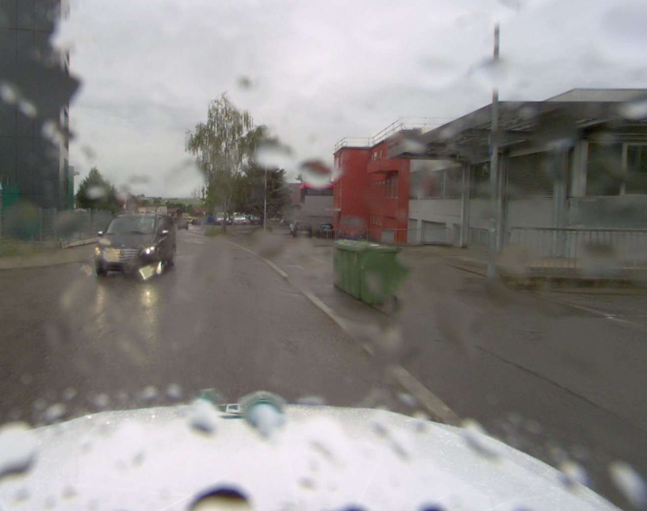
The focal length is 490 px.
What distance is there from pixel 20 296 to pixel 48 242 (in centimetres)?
1475

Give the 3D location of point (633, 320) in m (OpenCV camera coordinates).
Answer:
(4.54, 0.93, 8.53)

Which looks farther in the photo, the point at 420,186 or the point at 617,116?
the point at 420,186

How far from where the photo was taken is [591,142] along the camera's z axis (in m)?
19.4

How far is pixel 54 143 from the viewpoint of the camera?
33.5 metres

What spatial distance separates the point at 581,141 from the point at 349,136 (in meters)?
35.3

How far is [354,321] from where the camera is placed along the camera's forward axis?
7597 millimetres

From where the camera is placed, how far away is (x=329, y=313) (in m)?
8.32

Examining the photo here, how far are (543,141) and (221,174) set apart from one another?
101ft

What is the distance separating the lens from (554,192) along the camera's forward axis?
822 inches

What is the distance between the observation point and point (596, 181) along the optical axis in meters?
19.6

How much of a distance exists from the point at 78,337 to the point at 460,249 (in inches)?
935

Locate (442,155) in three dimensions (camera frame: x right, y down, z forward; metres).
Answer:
(6.25, -5.51, 28.45)

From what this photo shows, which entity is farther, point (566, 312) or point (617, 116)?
point (617, 116)

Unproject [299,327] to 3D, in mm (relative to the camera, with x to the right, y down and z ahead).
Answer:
(-410, 1020, 7244)

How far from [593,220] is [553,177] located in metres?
2.27

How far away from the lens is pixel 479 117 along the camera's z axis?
55.9 feet

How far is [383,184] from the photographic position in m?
48.1

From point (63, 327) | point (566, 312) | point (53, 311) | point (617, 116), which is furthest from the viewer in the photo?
point (617, 116)

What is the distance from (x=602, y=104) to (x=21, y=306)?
54.5 ft

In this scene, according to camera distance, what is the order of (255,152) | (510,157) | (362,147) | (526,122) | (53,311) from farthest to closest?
(362,147) > (255,152) > (510,157) > (526,122) > (53,311)

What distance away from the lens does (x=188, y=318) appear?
25.1 ft

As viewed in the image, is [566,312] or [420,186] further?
[420,186]
